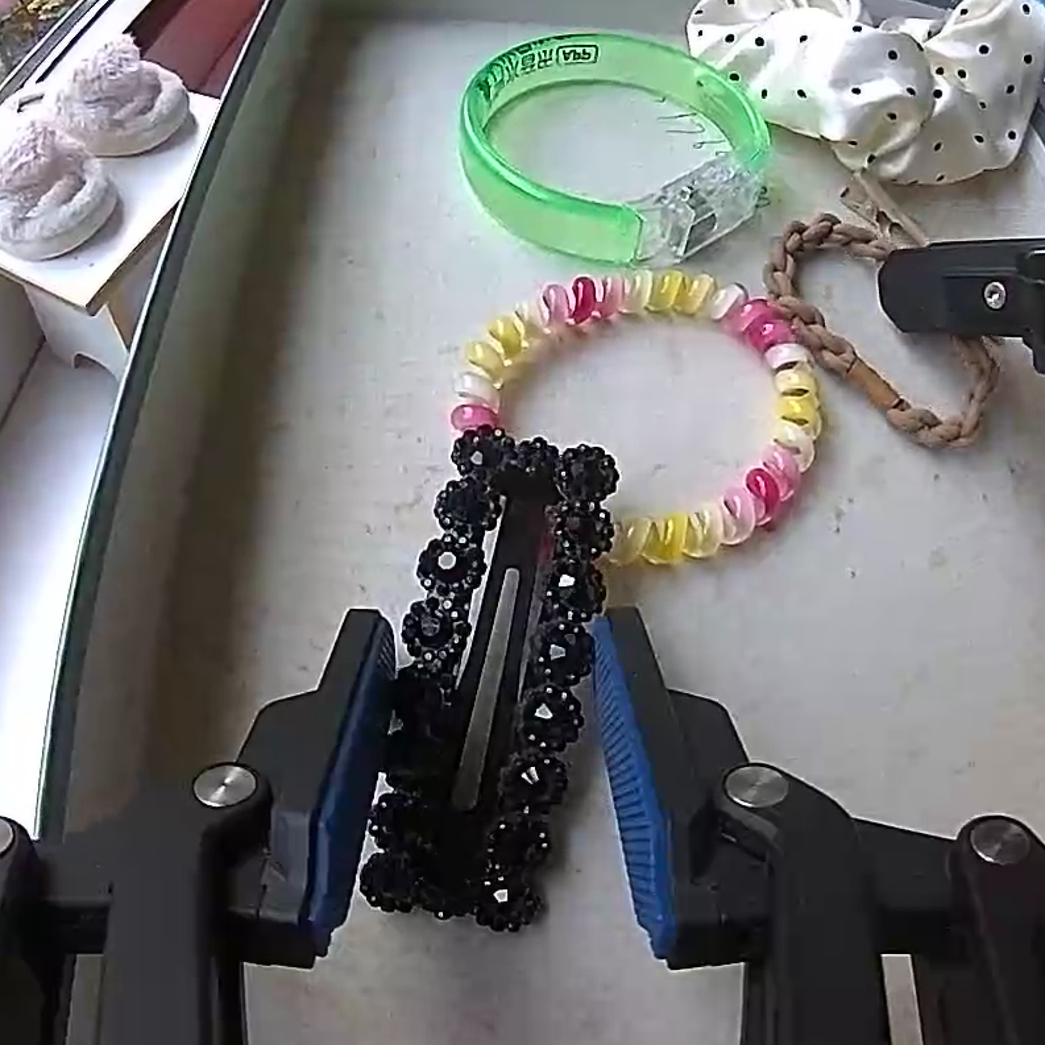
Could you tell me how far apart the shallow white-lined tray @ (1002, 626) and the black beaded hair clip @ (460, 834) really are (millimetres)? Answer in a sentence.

The distance of the shallow white-lined tray @ (1002, 626) from the black beaded hair clip @ (460, 834) is about 112 millimetres.

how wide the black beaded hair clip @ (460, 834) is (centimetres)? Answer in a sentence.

To fit around the black beaded hair clip @ (460, 834), the fingers should spread 2.5 centimetres.

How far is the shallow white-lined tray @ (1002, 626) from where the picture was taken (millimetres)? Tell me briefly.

The shallow white-lined tray @ (1002, 626) sits 137 millimetres from the camera.

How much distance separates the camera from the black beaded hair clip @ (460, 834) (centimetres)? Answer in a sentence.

In this image, the depth of the black beaded hair clip @ (460, 834) is roughly 11.1 centimetres.

